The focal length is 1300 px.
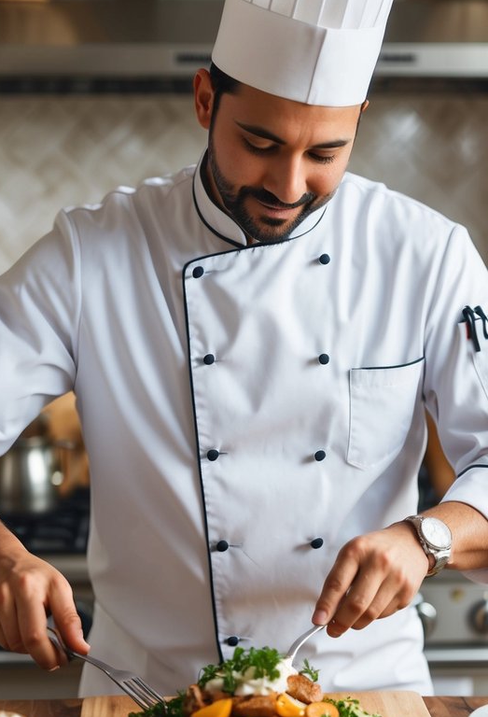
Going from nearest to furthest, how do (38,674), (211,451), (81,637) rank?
(81,637) < (211,451) < (38,674)

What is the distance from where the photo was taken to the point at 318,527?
171 centimetres

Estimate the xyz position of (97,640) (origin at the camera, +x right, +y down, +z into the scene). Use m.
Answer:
(-0.20, 0.39, 1.80)

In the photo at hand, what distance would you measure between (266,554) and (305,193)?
1.56 feet

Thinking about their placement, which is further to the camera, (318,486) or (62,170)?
(62,170)

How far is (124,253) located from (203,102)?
0.81 feet

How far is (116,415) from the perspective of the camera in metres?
1.77

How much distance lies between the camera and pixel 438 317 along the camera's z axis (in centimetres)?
176

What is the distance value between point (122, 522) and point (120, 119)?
1.51m

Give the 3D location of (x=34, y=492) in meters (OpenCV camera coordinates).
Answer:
(-0.43, 0.28, 2.67)

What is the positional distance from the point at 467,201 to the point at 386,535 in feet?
5.93

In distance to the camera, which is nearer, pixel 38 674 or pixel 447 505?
pixel 447 505

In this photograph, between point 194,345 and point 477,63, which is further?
point 477,63

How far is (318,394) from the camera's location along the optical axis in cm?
173

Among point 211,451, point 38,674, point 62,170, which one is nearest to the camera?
point 211,451

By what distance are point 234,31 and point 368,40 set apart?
0.56ft

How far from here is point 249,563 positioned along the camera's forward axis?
171 cm

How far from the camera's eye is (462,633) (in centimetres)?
249

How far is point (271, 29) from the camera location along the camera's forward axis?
1623mm

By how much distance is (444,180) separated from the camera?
3.09 metres

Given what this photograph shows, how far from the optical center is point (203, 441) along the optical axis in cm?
172

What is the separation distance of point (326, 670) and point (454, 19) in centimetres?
159

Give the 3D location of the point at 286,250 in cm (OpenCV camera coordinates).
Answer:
(6, -15, 179)
